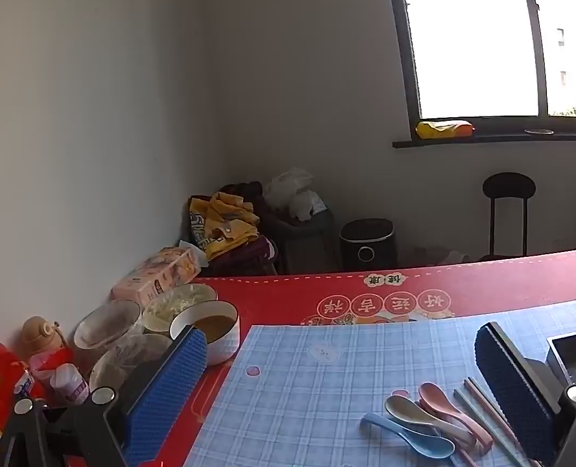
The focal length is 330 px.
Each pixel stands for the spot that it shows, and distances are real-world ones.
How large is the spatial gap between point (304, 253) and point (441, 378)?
3.599ft

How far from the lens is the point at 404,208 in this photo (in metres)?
1.416

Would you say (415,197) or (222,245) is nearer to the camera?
(222,245)

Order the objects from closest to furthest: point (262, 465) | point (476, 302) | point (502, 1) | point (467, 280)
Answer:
point (262, 465)
point (476, 302)
point (467, 280)
point (502, 1)

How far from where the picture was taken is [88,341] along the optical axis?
0.646 m

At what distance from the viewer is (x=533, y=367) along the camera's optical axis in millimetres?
67

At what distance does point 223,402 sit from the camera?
514 millimetres

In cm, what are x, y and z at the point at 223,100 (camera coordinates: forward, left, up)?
(145.9, 31.8, 62.2)

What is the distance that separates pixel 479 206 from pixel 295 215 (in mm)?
829

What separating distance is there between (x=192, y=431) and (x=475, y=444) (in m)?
0.428

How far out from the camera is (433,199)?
1364 mm

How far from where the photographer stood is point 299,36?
1.266m

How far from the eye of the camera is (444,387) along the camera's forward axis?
0.433 m

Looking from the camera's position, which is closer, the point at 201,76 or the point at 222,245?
the point at 222,245

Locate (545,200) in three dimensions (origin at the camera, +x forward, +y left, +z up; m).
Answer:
(1.209, -1.194, 0.159)

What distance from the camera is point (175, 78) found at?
1149mm

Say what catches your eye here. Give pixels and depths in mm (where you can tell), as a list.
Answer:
- tissue pack (160, 274): 850 mm
- spoons (426, 416): 385 mm
- small bottle (42, 339)

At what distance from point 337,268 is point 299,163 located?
0.514 meters
